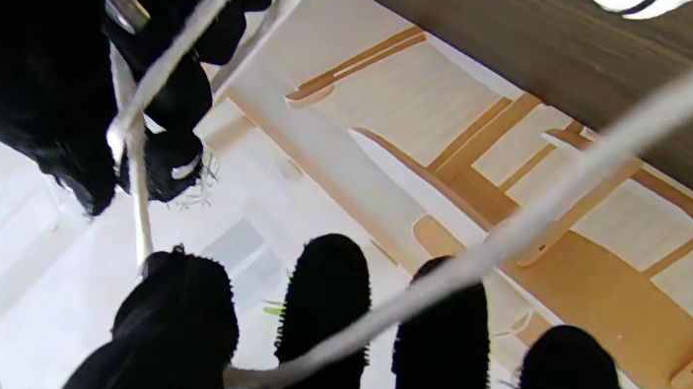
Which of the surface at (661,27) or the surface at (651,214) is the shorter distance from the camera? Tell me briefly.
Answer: That's the surface at (661,27).
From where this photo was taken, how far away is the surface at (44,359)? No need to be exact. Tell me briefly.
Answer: That's 45 centimeters.
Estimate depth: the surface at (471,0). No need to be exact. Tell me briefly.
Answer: Somewhere near 43 centimeters.
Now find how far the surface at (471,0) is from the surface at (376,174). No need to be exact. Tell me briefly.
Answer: Looks like 14 centimeters.
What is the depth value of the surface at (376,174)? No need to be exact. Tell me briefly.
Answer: About 43 centimeters.
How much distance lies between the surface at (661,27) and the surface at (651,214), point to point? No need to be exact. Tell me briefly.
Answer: Around 11 centimeters, point to point.
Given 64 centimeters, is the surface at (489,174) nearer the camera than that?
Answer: Yes
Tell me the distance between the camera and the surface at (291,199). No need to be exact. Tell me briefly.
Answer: That's 44 centimeters.
